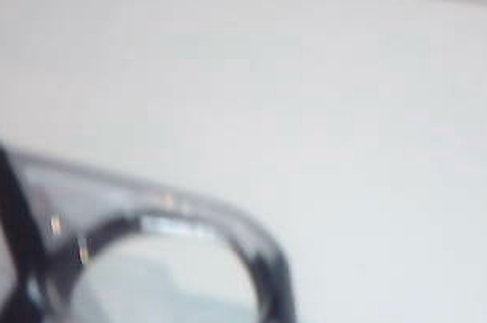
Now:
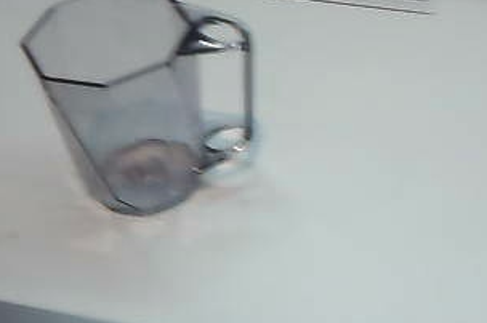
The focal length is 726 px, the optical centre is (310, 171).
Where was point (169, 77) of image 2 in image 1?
out of view
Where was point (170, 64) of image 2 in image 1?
out of view
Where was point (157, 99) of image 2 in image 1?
out of view
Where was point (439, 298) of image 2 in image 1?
out of view
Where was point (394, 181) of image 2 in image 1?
out of view
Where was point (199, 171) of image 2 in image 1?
out of view
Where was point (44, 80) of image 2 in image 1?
out of view
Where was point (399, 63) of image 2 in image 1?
out of view
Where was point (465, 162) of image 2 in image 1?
out of view
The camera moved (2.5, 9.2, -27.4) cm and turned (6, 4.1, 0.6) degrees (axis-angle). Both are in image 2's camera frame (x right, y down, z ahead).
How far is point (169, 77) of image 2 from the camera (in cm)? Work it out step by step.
Same point in image 1: out of view, so can't triangulate
Depth by eye: about 34.5 cm
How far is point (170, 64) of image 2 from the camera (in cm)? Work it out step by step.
Same point in image 1: out of view, so can't triangulate
Depth by eye: about 34.1 cm
